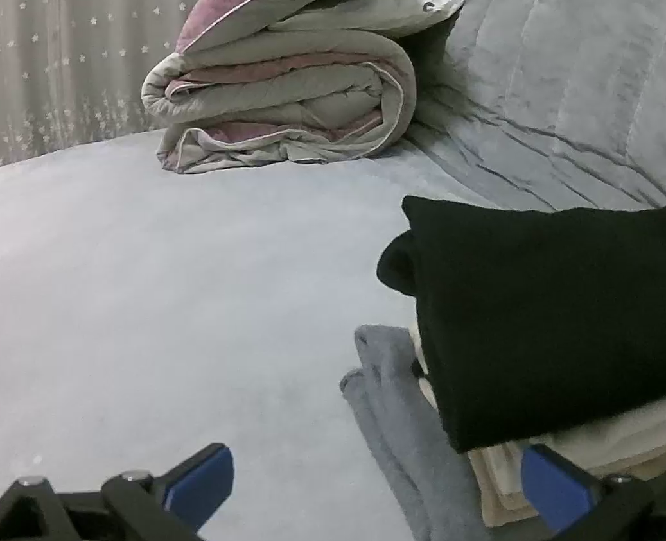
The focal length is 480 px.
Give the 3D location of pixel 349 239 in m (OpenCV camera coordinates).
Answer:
(0.020, -0.038, 0.579)

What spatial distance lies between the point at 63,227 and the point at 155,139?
61.0cm

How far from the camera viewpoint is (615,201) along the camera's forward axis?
0.488 m

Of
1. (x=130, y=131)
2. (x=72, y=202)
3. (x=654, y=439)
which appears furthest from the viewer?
(x=130, y=131)

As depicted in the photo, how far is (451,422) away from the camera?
6.69 inches

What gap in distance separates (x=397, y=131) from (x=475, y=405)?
800mm

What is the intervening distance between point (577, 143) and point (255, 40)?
1.883ft

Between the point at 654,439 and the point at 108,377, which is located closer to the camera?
the point at 654,439

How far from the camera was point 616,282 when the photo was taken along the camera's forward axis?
0.643ft

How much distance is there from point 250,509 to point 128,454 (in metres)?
0.103

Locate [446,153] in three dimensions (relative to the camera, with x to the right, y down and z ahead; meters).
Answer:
(0.197, -0.213, 0.824)

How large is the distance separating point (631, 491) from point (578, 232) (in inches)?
7.60

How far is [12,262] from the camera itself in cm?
59.0

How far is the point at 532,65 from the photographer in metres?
0.643

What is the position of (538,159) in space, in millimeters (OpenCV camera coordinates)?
(286, -165, 626)

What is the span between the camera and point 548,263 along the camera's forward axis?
0.719 feet

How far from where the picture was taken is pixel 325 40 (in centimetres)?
81.9

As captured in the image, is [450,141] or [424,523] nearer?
[424,523]

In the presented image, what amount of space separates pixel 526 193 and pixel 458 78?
349 mm

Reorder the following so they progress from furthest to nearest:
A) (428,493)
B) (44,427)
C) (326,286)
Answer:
(326,286), (44,427), (428,493)

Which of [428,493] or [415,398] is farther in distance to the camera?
[415,398]

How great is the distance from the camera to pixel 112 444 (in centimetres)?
30.6

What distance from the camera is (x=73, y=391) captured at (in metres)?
0.354
